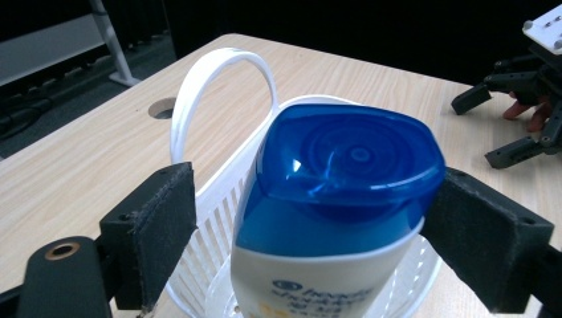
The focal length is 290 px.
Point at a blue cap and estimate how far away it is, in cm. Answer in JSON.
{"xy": [346, 175], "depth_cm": 6.5}
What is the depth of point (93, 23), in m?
1.44
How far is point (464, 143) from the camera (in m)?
0.33
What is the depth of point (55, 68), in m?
1.67
